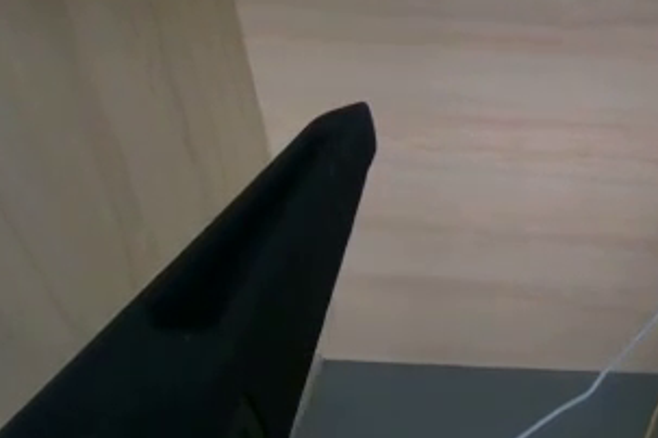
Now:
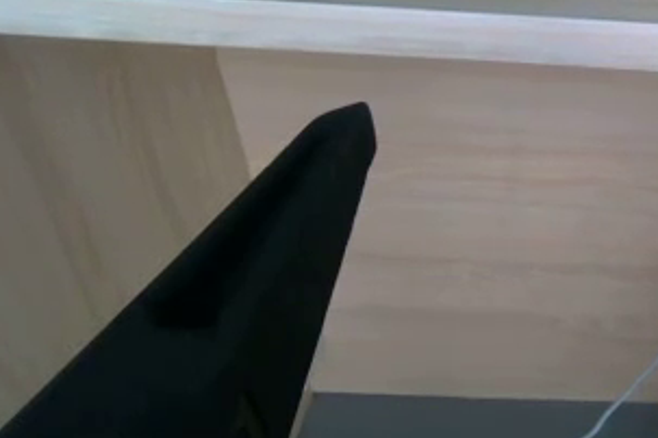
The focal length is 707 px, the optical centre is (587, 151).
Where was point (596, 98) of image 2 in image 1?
[594, 72]
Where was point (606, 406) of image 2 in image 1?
[598, 374]
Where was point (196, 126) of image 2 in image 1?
[221, 92]
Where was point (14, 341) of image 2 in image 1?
[65, 270]
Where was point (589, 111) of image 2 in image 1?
[588, 84]
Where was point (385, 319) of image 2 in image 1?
[392, 287]
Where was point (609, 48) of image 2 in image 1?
out of view
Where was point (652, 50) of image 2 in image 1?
out of view
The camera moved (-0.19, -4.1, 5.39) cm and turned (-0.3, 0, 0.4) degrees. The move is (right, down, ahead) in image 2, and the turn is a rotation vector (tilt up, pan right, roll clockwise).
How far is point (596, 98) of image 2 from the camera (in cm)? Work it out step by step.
Same point in image 1: (594, 72)
Lens distortion: small
With the camera's turn undone = (594, 72) rotated by (0.3, 0, -0.4) degrees = (593, 68)
Shift in y = 68 - 98 = -30 px
Pixels from centre = 68 - 151 = -83 px
Depth = (focal length × move down - pixels from centre × move ahead) / shift = (707 × (-4.1) - (-83) × 5.39) / (-30) = (-2898.7 - (-447.37)) / (-30) = -2451.33 / (-30) = 81.7 cm
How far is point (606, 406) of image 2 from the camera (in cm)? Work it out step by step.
Same point in image 1: (598, 374)
Lens distortion: small
With the camera's turn undone = (598, 374) rotated by (0.3, 0, -0.4) degrees = (600, 370)
Shift in y = 370 - 406 = -36 px
Pixels from centre = 370 - 151 = 219 px
Depth = (focal length × move down - pixels from centre × move ahead) / shift = (707 × (-4.1) - 219 × 5.39) / (-36) = (-2898.7 - 1180.41) / (-36) = -4079.11 / (-36) = 113.3 cm
